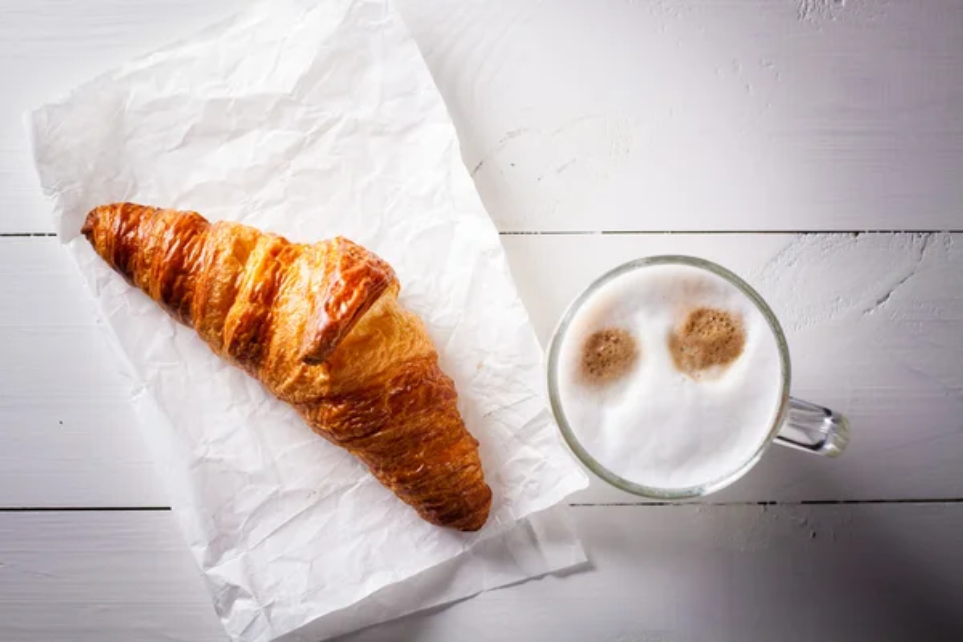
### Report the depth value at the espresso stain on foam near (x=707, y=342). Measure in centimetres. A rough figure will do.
46

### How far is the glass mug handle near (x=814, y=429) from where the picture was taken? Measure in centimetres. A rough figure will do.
47

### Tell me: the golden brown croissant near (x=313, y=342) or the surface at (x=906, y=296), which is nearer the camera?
golden brown croissant near (x=313, y=342)

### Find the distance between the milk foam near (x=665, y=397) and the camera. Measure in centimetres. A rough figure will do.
46

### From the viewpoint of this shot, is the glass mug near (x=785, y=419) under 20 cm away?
no

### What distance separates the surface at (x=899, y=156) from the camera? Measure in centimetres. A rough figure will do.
52

